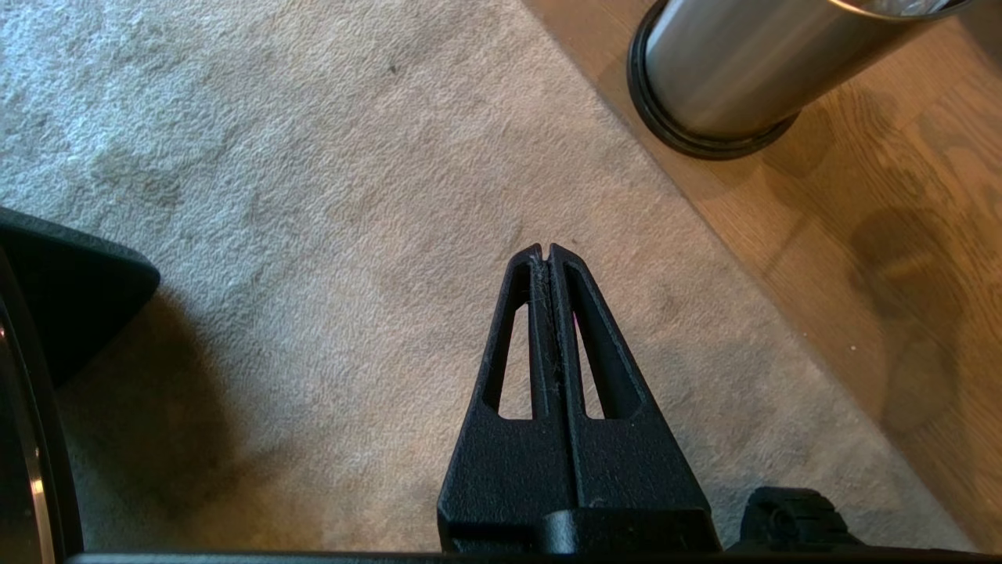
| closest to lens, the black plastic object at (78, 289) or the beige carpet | The black plastic object. |
